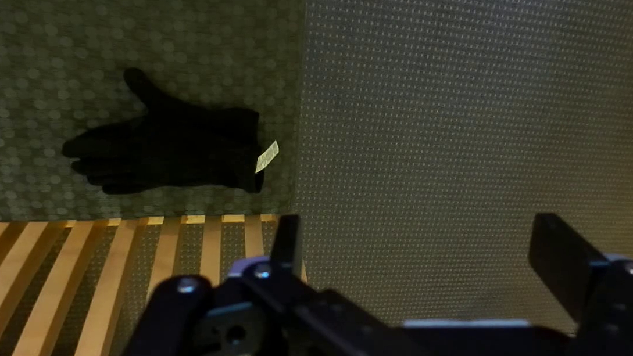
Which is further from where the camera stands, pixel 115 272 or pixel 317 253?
pixel 317 253

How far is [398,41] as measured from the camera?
1312 millimetres

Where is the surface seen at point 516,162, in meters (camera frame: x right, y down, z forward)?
(0.763, -0.058, 1.590)

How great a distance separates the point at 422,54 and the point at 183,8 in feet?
3.103

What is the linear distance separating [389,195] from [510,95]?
0.547 meters

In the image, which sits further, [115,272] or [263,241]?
[263,241]

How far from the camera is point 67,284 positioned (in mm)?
564

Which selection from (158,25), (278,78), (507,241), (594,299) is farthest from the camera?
(507,241)

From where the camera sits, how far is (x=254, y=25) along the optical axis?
589mm

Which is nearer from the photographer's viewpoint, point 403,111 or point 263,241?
point 263,241

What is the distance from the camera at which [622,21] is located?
1413mm

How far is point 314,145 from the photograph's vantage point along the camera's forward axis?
55.98 inches

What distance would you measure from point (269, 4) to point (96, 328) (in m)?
0.460

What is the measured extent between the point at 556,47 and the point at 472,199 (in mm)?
604

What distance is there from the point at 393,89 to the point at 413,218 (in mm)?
519

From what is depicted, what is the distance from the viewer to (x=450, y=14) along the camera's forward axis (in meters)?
1.304

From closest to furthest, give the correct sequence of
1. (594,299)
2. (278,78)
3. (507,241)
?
1. (594,299)
2. (278,78)
3. (507,241)

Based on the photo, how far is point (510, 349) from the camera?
0.086 m

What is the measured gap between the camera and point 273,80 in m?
0.625

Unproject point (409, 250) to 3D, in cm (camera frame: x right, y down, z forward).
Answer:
(37.4, 29.2, 168.8)

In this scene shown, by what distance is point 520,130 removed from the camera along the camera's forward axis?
1.531 meters

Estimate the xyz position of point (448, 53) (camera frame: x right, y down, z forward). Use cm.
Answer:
(42.4, -40.1, 135.7)

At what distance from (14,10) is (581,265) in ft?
2.117
